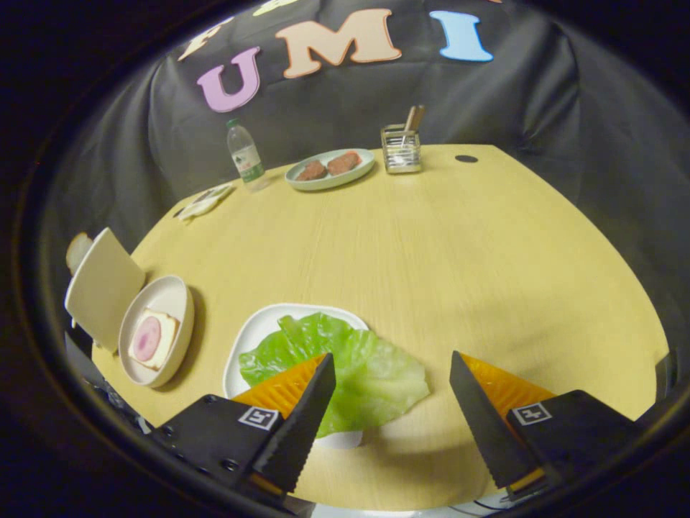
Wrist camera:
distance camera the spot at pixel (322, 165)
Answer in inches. The depth is 21.6 inches.
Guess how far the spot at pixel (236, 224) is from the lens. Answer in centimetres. Depth: 47.4 centimetres.
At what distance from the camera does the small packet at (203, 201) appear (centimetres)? Depth: 63.9 centimetres.
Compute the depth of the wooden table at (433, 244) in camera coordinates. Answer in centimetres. About 29.3 centimetres.
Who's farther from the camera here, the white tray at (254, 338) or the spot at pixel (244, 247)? The more distant is the spot at pixel (244, 247).
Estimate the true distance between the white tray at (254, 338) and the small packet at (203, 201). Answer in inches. Roughly 24.7 inches in a straight line.
